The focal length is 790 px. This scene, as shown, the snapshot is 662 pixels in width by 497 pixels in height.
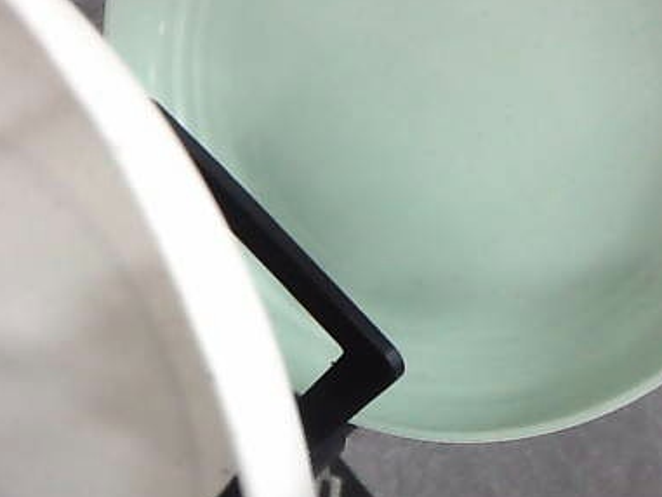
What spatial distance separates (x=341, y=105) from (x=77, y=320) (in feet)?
0.421

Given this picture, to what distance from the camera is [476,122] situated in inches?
9.23

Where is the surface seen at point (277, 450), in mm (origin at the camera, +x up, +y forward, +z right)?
(-24, 92, -6)

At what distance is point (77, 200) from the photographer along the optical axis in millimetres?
140

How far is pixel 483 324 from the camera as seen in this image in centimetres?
24.0

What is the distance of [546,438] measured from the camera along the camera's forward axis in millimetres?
300

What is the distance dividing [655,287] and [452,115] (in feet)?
0.243

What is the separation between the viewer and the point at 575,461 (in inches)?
11.77

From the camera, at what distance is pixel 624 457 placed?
1.000ft

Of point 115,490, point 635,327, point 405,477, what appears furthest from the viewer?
point 405,477

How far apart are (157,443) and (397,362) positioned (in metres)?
0.085

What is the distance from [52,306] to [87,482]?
0.036 m

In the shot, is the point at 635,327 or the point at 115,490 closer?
the point at 115,490

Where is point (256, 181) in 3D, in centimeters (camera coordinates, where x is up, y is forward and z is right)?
(2.2, 25.9, -2.4)

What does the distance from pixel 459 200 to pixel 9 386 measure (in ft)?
0.456

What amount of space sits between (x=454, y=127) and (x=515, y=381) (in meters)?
0.077

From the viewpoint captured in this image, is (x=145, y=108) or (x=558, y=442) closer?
(x=145, y=108)

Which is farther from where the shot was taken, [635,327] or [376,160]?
[376,160]

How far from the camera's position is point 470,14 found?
229 mm

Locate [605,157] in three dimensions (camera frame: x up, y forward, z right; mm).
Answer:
(24, 220, 74)

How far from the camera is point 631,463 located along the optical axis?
0.999 feet

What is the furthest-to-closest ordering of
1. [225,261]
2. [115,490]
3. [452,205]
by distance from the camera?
[452,205] > [115,490] > [225,261]

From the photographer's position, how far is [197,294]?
9.0 centimetres
